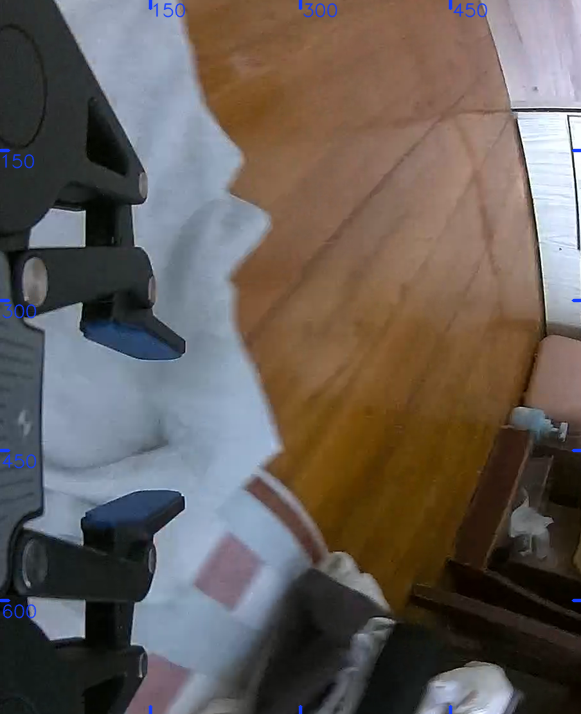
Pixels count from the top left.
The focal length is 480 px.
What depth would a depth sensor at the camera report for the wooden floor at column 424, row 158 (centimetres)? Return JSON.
{"value_cm": 56.7}
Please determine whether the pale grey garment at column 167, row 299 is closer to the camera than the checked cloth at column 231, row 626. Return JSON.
{"value": true}
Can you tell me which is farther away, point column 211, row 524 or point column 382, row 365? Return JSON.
{"value": "point column 382, row 365"}
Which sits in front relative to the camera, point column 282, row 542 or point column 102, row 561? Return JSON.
{"value": "point column 102, row 561"}
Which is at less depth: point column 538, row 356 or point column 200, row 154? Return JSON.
{"value": "point column 200, row 154"}
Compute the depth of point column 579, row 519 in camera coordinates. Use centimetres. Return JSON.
{"value_cm": 93.3}
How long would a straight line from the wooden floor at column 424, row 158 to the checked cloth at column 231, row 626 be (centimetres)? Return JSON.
{"value_cm": 57.7}
